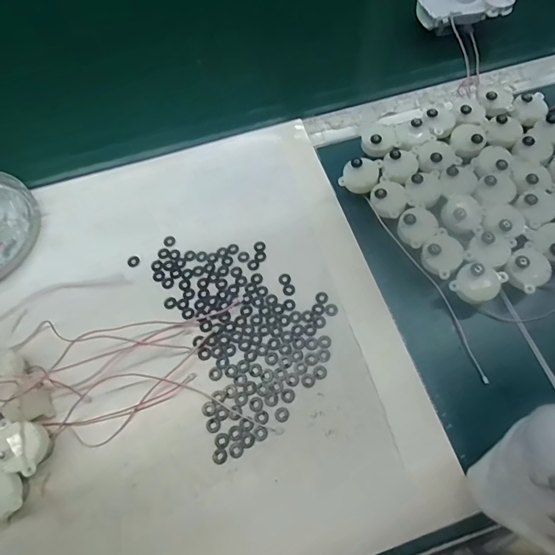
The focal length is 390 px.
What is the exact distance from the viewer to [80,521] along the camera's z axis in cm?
28.2

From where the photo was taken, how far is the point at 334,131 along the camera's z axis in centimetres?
39.7

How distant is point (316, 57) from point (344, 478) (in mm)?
890

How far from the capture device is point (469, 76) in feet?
1.378

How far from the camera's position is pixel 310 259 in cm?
35.3

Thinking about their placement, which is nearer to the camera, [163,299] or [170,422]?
[170,422]

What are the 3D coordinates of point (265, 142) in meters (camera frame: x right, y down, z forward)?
(-0.012, -0.141, 0.406)

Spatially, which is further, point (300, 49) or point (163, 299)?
point (300, 49)

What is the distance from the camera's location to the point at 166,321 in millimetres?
334

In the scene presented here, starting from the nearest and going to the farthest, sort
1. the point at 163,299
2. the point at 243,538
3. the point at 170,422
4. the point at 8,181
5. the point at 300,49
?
the point at 243,538
the point at 170,422
the point at 163,299
the point at 8,181
the point at 300,49

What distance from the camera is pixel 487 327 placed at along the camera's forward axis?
31.6cm

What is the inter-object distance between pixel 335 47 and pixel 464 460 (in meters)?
0.885

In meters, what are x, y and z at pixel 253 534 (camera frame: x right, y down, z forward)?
(-0.016, 0.173, 0.269)

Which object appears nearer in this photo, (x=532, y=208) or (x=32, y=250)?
(x=532, y=208)

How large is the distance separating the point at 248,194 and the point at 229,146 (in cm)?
6.2

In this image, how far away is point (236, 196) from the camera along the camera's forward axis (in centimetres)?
38.0

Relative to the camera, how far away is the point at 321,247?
1.174 feet

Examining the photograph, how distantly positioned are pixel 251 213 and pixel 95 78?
0.760 metres

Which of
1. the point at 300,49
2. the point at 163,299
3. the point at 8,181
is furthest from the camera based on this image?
the point at 300,49

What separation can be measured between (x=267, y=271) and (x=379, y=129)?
17.8 cm

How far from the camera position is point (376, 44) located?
0.867 metres

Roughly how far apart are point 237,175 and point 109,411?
0.777 feet

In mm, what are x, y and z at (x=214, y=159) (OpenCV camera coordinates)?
(-64, -119, 396)
